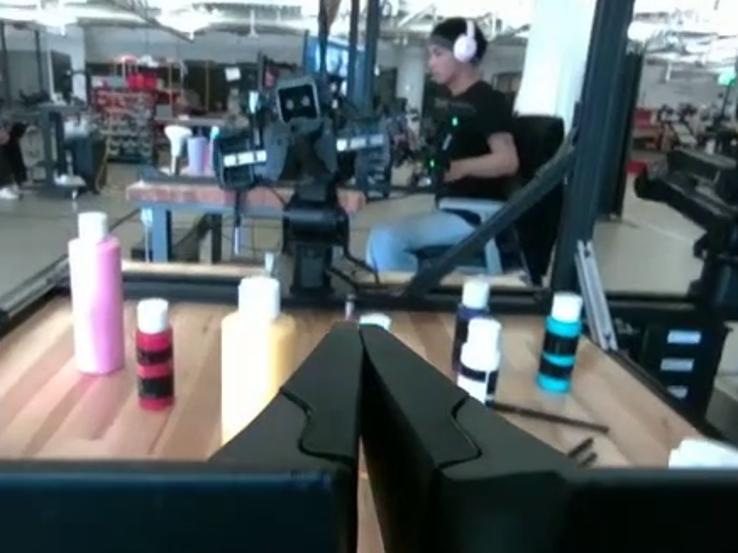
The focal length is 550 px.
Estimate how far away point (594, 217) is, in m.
0.746
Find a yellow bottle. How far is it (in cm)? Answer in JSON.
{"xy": [256, 327], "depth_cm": 35.9}
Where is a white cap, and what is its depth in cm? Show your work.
Position in the image: (259, 286)
Endpoints: (259, 276), (259, 318)
Apparent size = 318 - 276 = 42 px
True size ≈ 2.9 cm
Depth = focal length · true size / apparent size = 550 · 2.9 / 42 = 38.0 cm
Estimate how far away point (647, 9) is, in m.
4.124
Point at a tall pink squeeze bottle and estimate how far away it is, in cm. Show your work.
Position in the image: (93, 247)
Endpoints: (93, 212), (99, 374)
Apparent size = √((99 - 93)² + (374 - 212)²) = 162 px
True size ≈ 16.9 cm
Depth = focal length · true size / apparent size = 550 · 16.9 / 162 = 57.4 cm
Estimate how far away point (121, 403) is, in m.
0.518
